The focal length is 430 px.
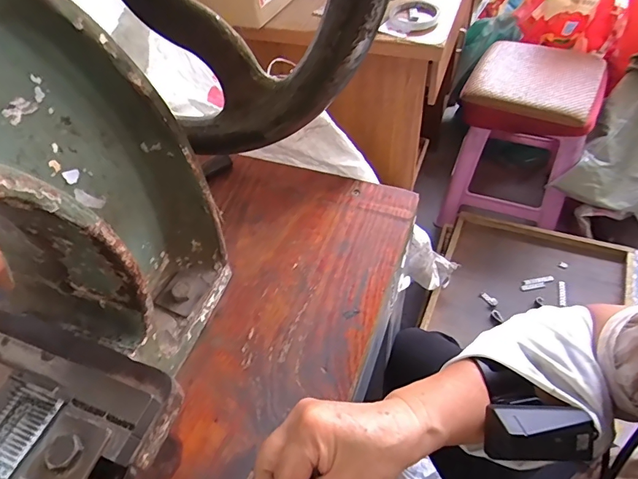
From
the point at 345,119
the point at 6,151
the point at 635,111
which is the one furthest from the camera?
the point at 635,111

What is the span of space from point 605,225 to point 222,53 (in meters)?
1.222

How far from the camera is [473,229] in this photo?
1.157 metres

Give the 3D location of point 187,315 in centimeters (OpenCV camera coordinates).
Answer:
(-12.1, 7.0, 39.3)

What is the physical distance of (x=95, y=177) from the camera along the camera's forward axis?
324 millimetres

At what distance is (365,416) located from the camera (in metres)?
0.276

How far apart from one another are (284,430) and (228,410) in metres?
0.101

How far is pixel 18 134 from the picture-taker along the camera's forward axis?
0.261m

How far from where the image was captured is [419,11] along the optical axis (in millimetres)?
767

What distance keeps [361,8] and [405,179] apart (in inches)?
33.82

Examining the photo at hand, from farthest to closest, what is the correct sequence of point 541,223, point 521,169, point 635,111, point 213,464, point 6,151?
1. point 521,169
2. point 541,223
3. point 635,111
4. point 213,464
5. point 6,151

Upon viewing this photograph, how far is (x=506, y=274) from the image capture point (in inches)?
41.58

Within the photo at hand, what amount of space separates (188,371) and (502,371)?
0.875 feet

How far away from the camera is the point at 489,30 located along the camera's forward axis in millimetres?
1467

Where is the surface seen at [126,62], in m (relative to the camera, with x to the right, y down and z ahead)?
(-0.125, -0.114, 0.276)

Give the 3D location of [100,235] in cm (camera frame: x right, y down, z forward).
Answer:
(-13.6, -0.2, 26.6)

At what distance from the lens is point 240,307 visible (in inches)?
16.71

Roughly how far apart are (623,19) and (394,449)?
1608 millimetres

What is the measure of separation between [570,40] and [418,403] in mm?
1465

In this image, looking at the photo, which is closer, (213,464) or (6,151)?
(6,151)

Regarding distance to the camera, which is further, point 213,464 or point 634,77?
point 634,77

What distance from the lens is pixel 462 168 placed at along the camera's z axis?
4.249 feet

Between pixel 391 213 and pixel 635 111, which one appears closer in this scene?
pixel 391 213
